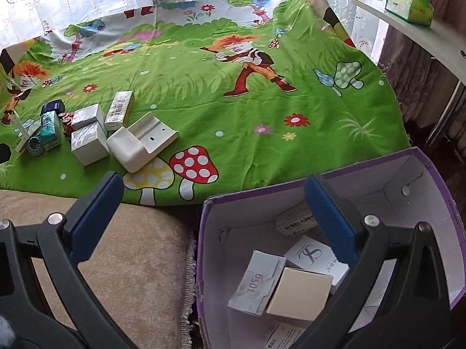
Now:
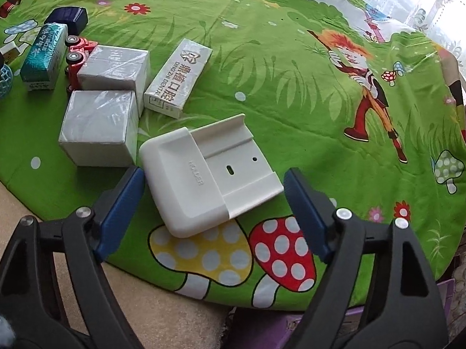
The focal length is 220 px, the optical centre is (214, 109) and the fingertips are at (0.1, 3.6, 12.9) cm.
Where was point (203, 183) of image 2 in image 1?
[133, 142]
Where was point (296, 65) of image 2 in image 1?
[188, 75]
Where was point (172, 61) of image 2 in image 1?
[113, 104]
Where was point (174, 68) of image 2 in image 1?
[115, 107]
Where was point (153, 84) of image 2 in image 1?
[106, 118]
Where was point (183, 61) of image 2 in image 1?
[118, 102]
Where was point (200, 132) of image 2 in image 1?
[132, 127]
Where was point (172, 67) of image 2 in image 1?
[114, 107]
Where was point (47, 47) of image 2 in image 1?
[49, 124]
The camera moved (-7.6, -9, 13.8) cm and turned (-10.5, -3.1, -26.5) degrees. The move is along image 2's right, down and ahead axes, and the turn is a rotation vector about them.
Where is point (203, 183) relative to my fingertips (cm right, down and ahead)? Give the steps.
Match in image 1: (133, 142)
Lens distortion: small
Without the rotation = (133, 142) rotated by (10.5, 3.1, 26.5) degrees = (149, 66)
Parallax in y = 66 - 183 = -117 px
Pixels from centre = 66 - 109 = -43 px
Depth = (focal length × move down - pixels from centre × move ahead) / parallax = (220 × (-9) - (-43) × 13.8) / (-117) = (-1980 - (-593.4)) / (-117) = -1386.6 / (-117) = 11.9 cm
Right of the camera ≈ -0.6 cm
Down from the camera ≈ 4.2 cm
Offset = (right, down, depth) - fingertips = (-0.6, 4.2, 11.9) - (0.1, 3.6, 12.9) = (-0.7, 0.6, -1.0) cm
Would closing now pinch that exact spot? yes
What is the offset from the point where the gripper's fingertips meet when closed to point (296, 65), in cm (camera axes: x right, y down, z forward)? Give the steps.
Match in image 1: (188, 75)
Lens distortion: too large to triangulate
Estimated depth ≈ 24.5 cm
Right of the camera ≈ 9.8 cm
Down from the camera ≈ -5.2 cm
Offset = (right, down, depth) - fingertips = (9.8, -5.2, 24.5) - (0.1, 3.6, 12.9) = (9.7, -8.8, 11.6) cm
Would closing now pinch that exact spot? no
